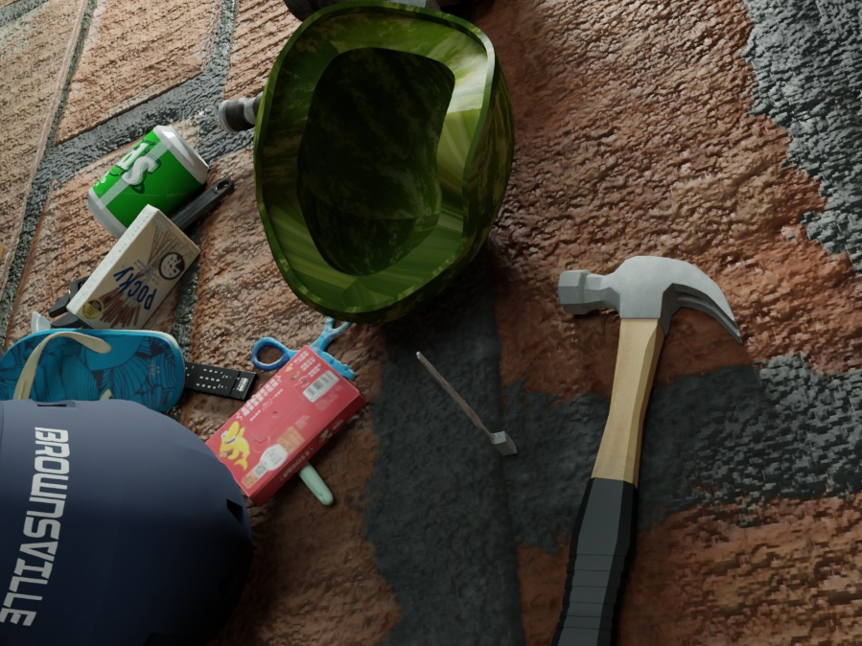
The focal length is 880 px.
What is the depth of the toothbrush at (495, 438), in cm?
61.3
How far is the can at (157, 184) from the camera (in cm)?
107.5
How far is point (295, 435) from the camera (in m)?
0.777
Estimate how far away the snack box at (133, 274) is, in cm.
99.6
